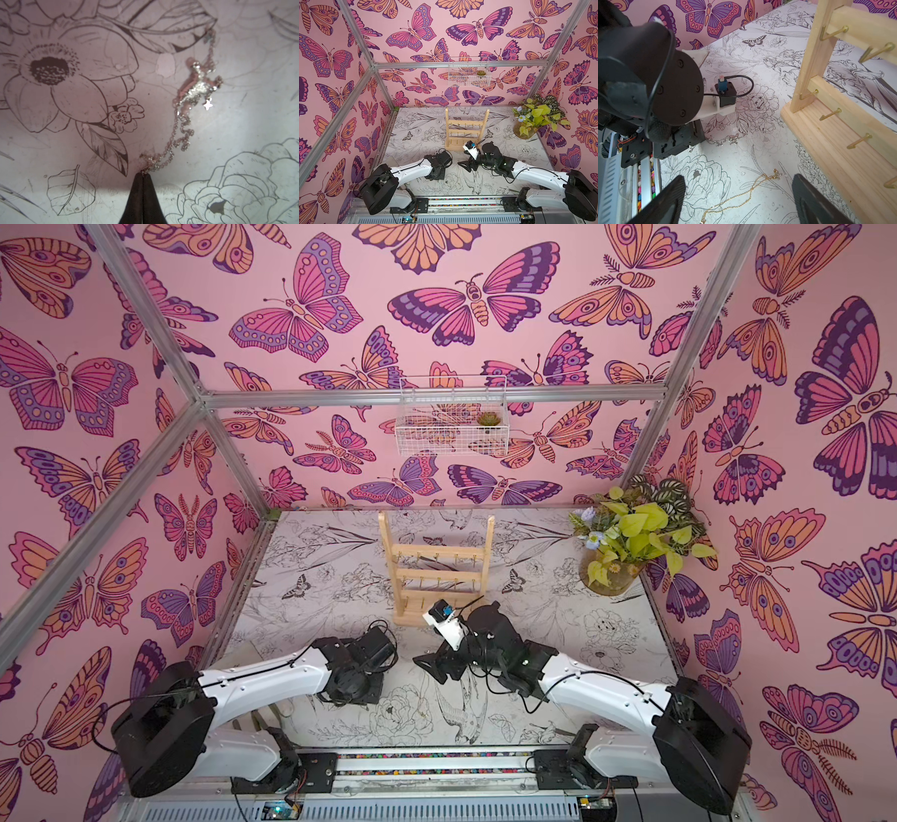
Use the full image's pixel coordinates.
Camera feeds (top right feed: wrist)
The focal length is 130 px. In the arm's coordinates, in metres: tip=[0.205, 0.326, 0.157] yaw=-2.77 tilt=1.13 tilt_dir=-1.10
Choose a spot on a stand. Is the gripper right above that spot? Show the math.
Stand: at (833, 140)
Spot straight below the gripper: (757, 199)
Gap right in the image ≈ 0.140 m
Gap up in the image ≈ 0.079 m
Image right, in the arm's axes = (cos(yaw), sin(yaw)) = (cos(-2.77), sin(-2.77)) = (-0.932, -0.363)
Image up, in the arm's axes = (-sin(yaw), cos(yaw)) = (0.363, -0.932)
Move = gap right × image right + gap up × image up = 0.140 × (-0.932, -0.363) + 0.079 × (0.363, -0.932) = (-0.102, -0.124) m
Goal = tip + move = (0.205, 0.326) + (-0.102, -0.124) = (0.103, 0.202) m
Distance to move = √((-0.102)² + (-0.124)²) = 0.161 m
Lined up (within 0.02 m)? 0.161 ≥ 0.02, so no
